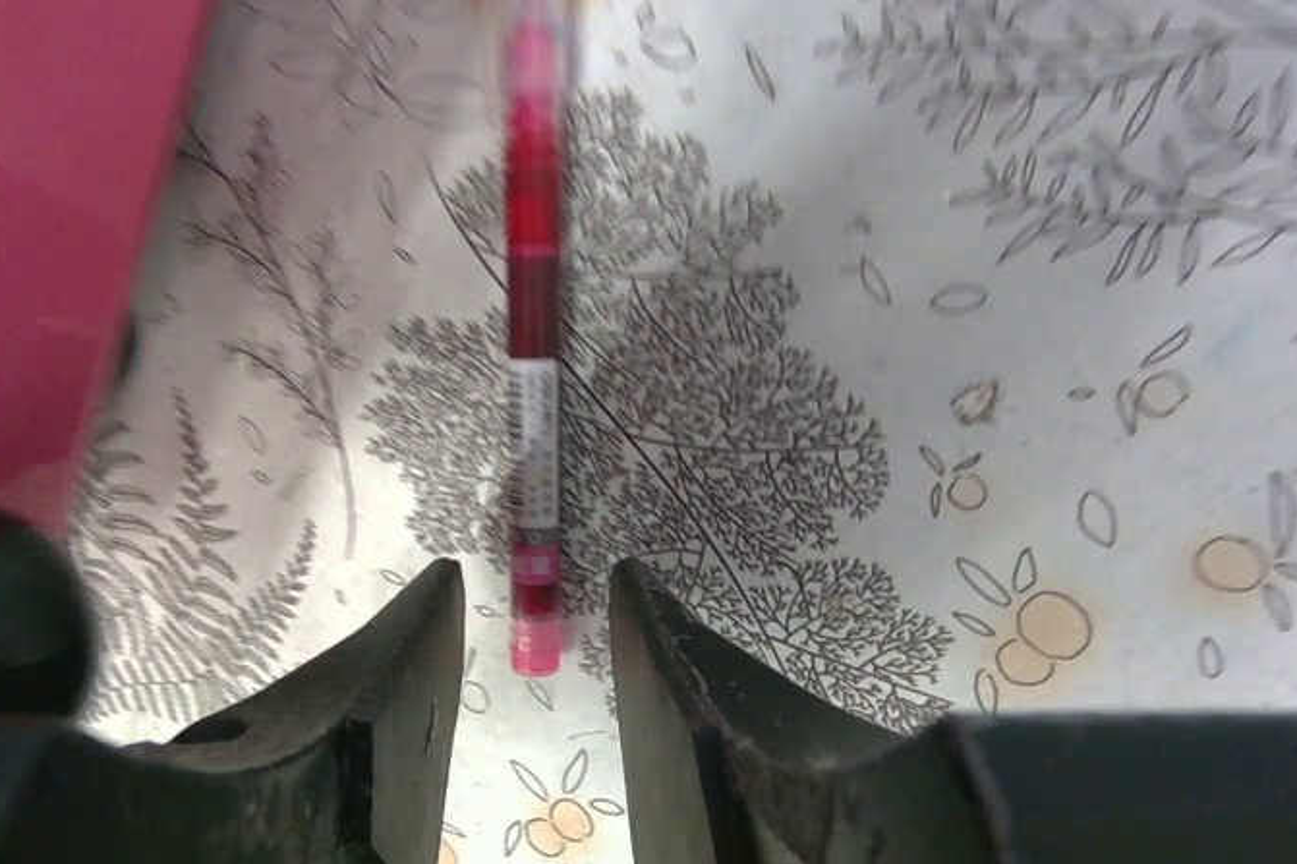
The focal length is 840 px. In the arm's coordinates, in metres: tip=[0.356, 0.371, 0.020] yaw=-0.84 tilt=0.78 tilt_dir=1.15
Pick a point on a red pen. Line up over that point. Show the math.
Red pen: at (540, 39)
Going straight down, the gripper lands at: (543, 569)
Error right in the picture ~ 0.000 m
Error up in the picture ~ 0.091 m
Picture right, in the arm's axes = (cos(yaw), sin(yaw)) = (cos(-0.84), sin(-0.84)) = (0.667, -0.745)
Picture up, in the arm's axes = (-sin(yaw), cos(yaw)) = (0.745, 0.667)
Move = error right * picture right + error up * picture up = 0.000 * (0.667, -0.745) + 0.091 * (0.745, 0.667) = (0.068, 0.061) m
Target = tip + move = (0.356, 0.371) + (0.068, 0.061) = (0.424, 0.432) m
Length of the move = sqrt(0.068**2 + 0.061**2) = 0.091 m
Lined up to begin with (within 0.02 m)? 0.091 >= 0.02, so no
